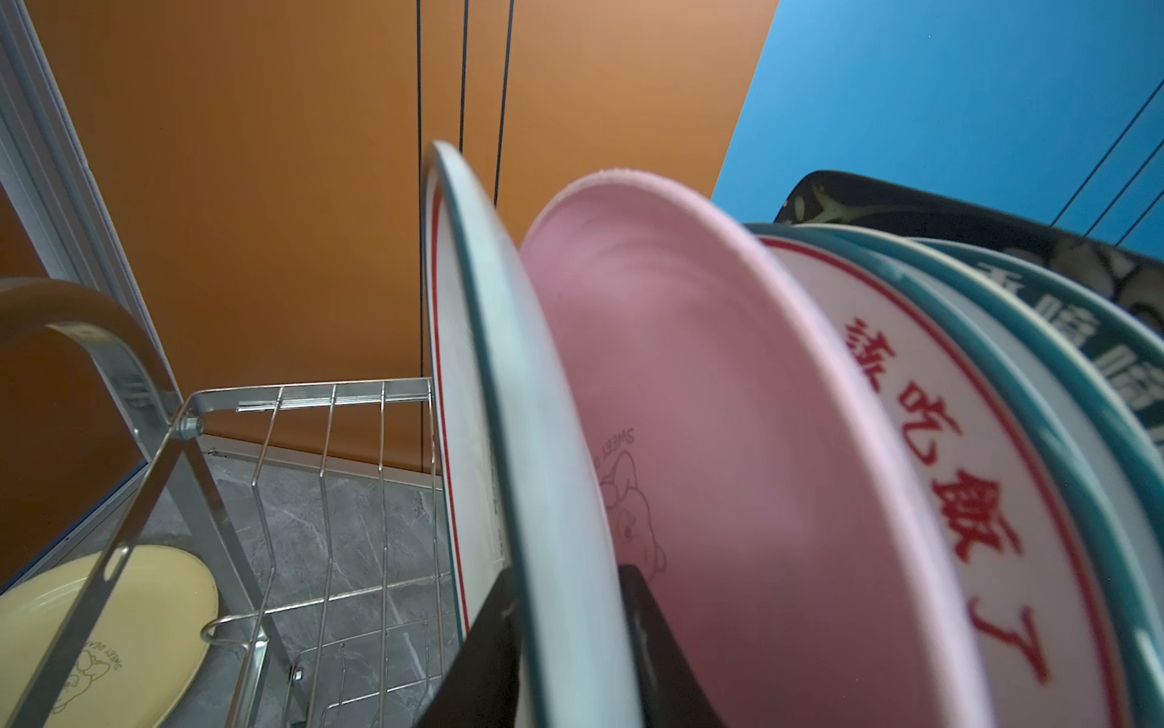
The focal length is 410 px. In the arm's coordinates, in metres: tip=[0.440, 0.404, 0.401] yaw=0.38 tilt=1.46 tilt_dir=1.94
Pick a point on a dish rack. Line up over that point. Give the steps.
Dish rack: at (127, 350)
Going straight down, the gripper lands at: (563, 586)
Error right in the image ≈ -0.158 m
Error up in the image ≈ 0.074 m
Image right, in the arm's axes = (cos(yaw), sin(yaw)) = (cos(0.38), sin(0.38)) = (0.929, 0.371)
Image up, in the arm's axes = (-sin(yaw), cos(yaw)) = (-0.371, 0.929)
Move = error right × image right + error up × image up = -0.158 × (0.929, 0.371) + 0.074 × (-0.371, 0.929) = (-0.174, 0.010) m
New position = tip + move = (0.440, 0.404) + (-0.174, 0.010) = (0.266, 0.414) m
Distance to move = √((-0.174)² + 0.010²) = 0.174 m
Lined up before the move (within 0.02 m)? 0.174 ≥ 0.02, so no
